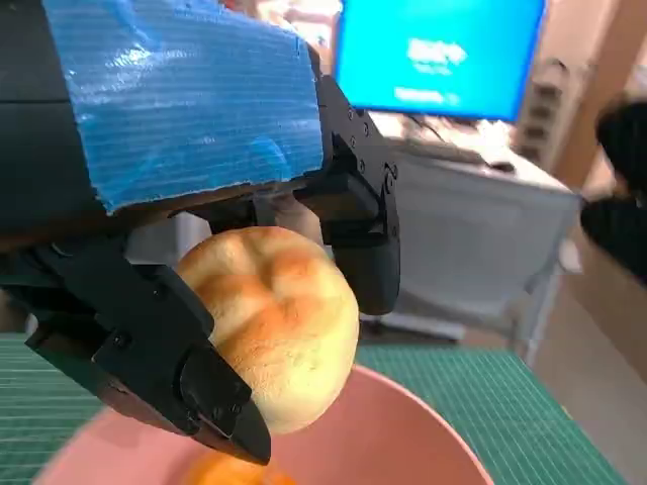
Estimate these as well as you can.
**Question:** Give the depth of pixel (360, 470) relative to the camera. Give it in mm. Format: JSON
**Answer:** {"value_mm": 246}

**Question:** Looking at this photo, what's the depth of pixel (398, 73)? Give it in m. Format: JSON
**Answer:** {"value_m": 1.032}

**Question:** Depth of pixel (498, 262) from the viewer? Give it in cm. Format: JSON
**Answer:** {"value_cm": 99.1}

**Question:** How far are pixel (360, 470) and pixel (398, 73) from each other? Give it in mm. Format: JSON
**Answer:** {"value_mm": 999}

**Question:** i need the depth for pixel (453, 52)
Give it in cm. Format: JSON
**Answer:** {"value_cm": 100.4}

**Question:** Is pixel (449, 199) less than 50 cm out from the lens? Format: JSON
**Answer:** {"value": false}

